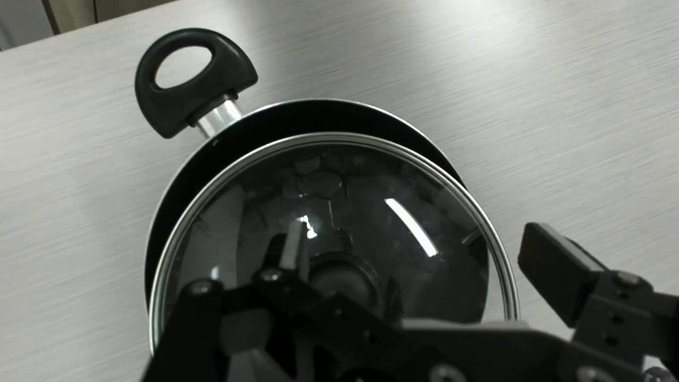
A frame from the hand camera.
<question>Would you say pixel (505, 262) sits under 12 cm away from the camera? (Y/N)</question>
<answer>N</answer>
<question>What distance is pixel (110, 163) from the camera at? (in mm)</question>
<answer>That's 356 mm.</answer>
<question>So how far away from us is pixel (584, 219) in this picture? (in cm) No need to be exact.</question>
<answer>The camera is 41 cm from pixel (584, 219).</answer>
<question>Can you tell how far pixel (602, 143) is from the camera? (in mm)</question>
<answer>Roughly 416 mm from the viewpoint.</answer>
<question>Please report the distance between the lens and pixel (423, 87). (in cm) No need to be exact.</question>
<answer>That's 39 cm.</answer>
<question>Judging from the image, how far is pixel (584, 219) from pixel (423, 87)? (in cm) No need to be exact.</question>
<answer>Just about 22 cm.</answer>
